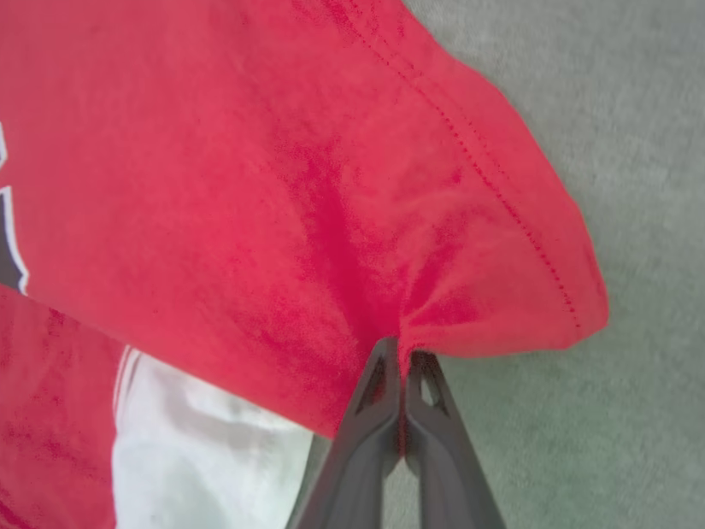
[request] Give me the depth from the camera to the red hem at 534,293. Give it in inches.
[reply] It's 5 inches away.
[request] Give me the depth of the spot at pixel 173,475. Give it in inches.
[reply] It's about 6 inches away.
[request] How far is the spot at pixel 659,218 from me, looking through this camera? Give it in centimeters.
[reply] Depth: 11 centimeters.
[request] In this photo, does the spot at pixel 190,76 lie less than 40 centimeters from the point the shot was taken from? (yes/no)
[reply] Yes.
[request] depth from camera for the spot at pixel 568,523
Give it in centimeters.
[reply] The depth is 12 centimeters.
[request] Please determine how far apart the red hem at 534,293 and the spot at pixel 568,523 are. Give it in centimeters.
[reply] Around 7 centimeters.
